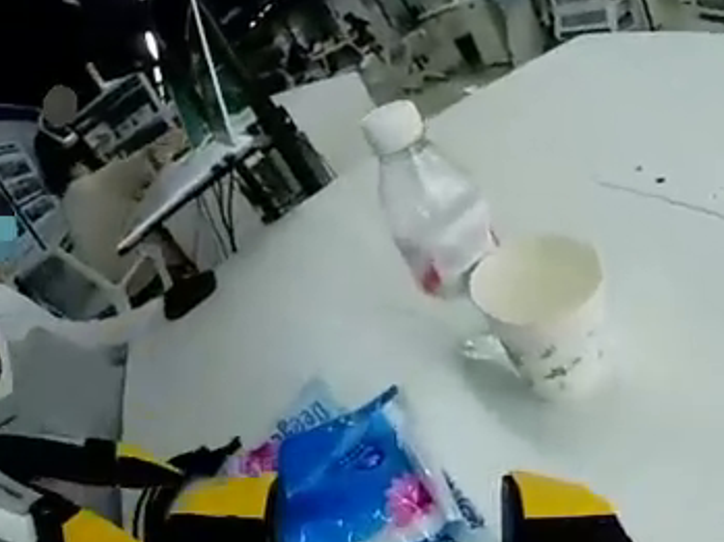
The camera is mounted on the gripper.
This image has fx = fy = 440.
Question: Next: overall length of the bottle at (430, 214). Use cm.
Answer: Estimated 10.3 cm.

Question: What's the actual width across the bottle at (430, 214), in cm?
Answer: About 5.0 cm across.

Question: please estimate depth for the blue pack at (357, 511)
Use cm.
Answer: The blue pack at (357, 511) sits about 21.7 cm away.

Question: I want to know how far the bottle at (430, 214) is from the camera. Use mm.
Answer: About 231 mm from the camera.

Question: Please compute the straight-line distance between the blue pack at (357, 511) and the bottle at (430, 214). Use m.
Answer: My estimate is 0.167 m.

